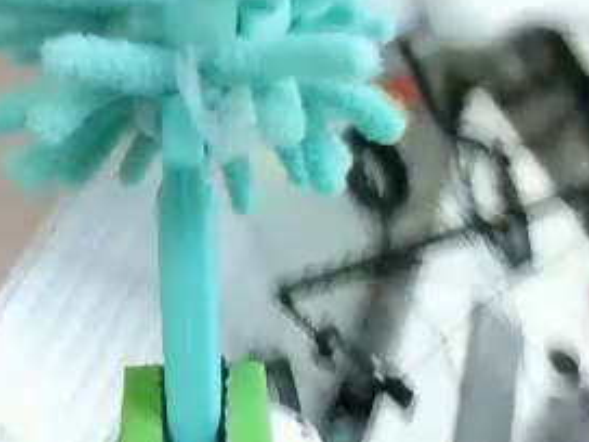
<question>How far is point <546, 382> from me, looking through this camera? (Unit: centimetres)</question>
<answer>Somewhere near 132.3 centimetres.</answer>
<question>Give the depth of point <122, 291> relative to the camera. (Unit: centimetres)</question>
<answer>About 88.9 centimetres.</answer>
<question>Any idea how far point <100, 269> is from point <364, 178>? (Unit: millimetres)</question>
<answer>Straight line: 516 millimetres.</answer>
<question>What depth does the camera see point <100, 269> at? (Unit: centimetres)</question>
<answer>87.4 centimetres from the camera.</answer>
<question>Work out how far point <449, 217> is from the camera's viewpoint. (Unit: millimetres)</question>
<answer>Looks like 1232 millimetres.</answer>
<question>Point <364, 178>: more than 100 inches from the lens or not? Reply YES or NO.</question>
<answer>NO</answer>
